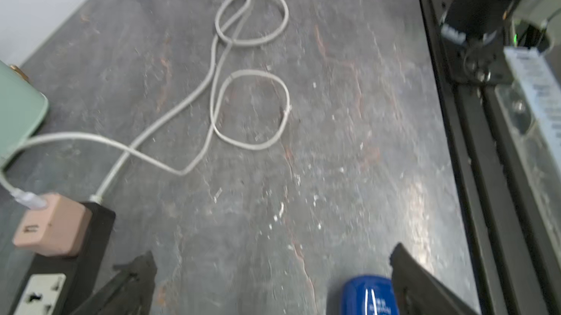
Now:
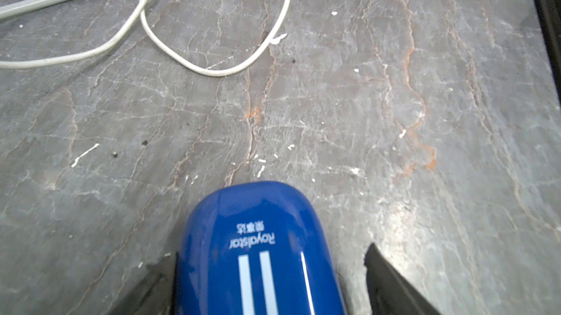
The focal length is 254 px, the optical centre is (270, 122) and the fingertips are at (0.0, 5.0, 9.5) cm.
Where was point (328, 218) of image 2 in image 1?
[334, 194]
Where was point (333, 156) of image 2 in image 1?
[330, 165]
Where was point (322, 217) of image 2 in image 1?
[331, 195]
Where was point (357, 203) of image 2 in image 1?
[345, 184]
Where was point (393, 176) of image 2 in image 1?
[360, 167]
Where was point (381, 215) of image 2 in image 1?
[357, 187]
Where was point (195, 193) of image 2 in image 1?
[273, 199]
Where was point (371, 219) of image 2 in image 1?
[353, 189]
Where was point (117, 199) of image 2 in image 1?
[240, 210]
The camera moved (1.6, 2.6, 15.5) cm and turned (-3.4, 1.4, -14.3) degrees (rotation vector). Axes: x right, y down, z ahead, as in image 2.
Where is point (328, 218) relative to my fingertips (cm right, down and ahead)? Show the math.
Match in image 1: (334, 194)
Lens distortion: small, but non-square pixels can throw off triangulation
Depth ≈ 12.1 cm
Right of the camera ≈ 2.7 cm
Down from the camera ≈ 4.3 cm
Offset = (right, down, depth) - fingertips = (2.7, 4.3, 12.1) - (0.0, 5.0, 9.5) = (2.7, -0.7, 2.6) cm
Is that point where the fingertips would close? no
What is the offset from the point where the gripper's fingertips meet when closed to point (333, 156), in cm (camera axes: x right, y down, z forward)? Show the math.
Match in image 1: (330, 165)
Lens distortion: small
Corrected for the turn = (330, 165) rotated by (3.4, -1.4, 14.3) degrees = (313, 162)
Disparity in x = 313 - 333 = -20 px
Pixels from centre = 313 - 270 = 43 px
Depth = (focal length · move right - pixels from centre · move ahead) / disparity = (254 · 1.6 - 43 · 15.5) / (-20) = (406.4 - 666.5) / (-20) = -260.1 / (-20) = 13.0 cm
Right of the camera = (x - centre x) · depth / focal length = (333 - 270) · 13.0 / 254 = 3.2 cm
Down from the camera = (y - centre y) · depth / focal length = (156 - 122) · 13.0 / 254 = 1.7 cm
Offset = (right, down, depth) - fingertips = (3.2, 1.7, 13.0) - (0.0, 5.0, 9.5) = (3.2, -3.3, 3.5) cm
Is that point where the fingertips would close? no
